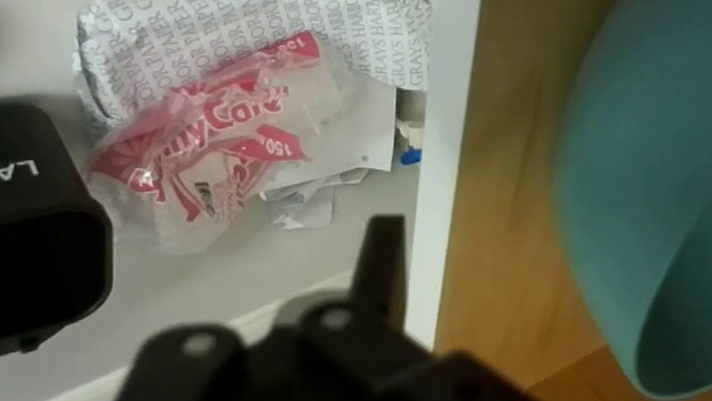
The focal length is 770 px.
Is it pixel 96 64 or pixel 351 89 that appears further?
pixel 351 89

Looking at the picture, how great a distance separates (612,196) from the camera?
0.550 ft

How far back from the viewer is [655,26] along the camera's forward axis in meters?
0.162

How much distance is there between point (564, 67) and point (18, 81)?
0.604 m

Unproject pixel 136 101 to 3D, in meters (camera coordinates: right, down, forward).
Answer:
(-0.191, -0.088, 0.708)

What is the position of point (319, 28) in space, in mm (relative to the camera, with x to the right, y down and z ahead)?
(-34, -167, 748)

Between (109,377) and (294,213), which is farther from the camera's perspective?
(294,213)

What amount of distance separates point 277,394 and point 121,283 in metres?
0.733

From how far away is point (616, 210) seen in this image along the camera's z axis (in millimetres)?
166

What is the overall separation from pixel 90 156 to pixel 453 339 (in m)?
0.495

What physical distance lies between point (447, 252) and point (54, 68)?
56.3 centimetres

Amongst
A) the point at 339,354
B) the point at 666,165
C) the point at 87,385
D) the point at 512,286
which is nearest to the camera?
the point at 339,354

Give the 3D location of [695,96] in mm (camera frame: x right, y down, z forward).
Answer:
(68, -21, 145)

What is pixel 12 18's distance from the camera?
2.150 feet

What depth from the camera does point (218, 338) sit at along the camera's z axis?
0.373 feet

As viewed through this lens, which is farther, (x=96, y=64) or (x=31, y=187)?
(x=96, y=64)

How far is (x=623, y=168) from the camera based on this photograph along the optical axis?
16.3cm

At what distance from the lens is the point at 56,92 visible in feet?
2.355

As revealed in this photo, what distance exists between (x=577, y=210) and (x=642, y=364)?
4.8 cm

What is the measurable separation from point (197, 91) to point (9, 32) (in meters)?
0.159

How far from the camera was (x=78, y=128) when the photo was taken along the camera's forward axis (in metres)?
0.744

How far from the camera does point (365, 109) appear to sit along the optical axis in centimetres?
84.5

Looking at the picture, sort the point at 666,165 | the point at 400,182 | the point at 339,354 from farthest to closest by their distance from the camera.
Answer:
the point at 400,182 > the point at 666,165 > the point at 339,354
